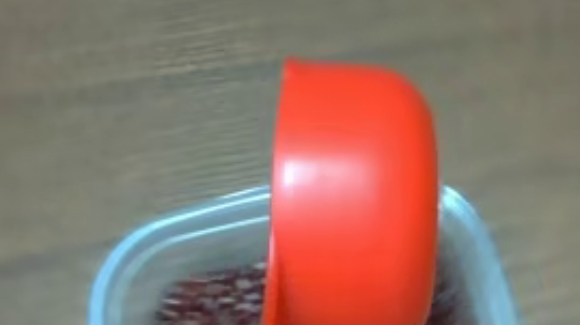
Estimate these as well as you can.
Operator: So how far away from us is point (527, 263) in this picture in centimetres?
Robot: 33.4 cm
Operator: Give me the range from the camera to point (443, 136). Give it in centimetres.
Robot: 36.7 cm
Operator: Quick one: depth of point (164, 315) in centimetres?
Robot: 30.6 cm
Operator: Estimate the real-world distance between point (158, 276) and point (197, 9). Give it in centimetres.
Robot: 18.3 cm
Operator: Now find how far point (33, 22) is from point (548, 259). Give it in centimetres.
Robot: 31.8 cm
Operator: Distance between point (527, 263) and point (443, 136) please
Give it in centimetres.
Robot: 7.8 cm
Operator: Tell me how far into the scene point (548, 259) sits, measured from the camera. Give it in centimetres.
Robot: 33.4 cm
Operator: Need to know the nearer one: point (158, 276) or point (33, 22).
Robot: Point (158, 276)
